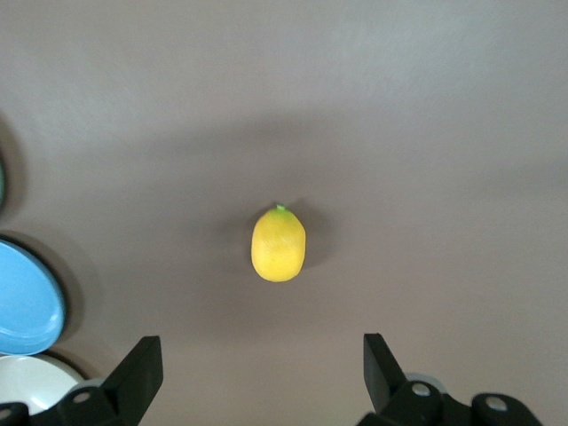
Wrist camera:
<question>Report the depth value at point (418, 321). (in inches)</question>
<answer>~17.4 in</answer>
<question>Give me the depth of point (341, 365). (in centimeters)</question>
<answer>~48.2 cm</answer>
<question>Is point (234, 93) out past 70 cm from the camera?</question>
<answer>No</answer>
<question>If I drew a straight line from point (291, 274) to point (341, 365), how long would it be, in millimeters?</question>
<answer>~189 mm</answer>
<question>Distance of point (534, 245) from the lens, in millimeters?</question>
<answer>~387 mm</answer>
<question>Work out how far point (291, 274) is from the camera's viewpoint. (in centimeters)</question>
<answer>~38.5 cm</answer>
